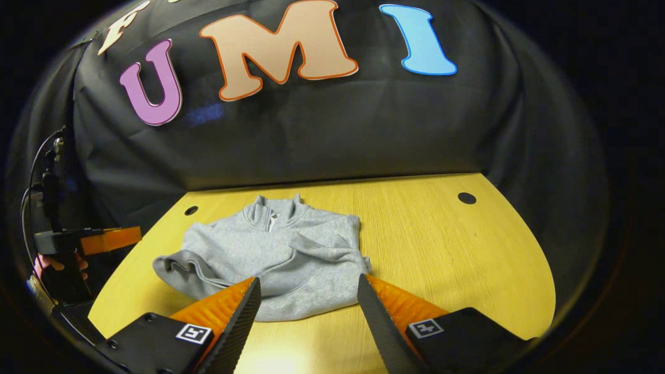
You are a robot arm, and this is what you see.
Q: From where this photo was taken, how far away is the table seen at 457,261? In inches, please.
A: ~11.7 in.
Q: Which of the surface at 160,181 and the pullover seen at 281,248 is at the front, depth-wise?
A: The pullover seen at 281,248.
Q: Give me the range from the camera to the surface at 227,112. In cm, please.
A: ~47.1 cm.
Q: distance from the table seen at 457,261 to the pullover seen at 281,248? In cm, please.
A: ~33.3 cm.
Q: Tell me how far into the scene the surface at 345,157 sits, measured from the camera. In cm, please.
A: ~56.1 cm.
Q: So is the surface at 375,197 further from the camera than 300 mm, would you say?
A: Yep.
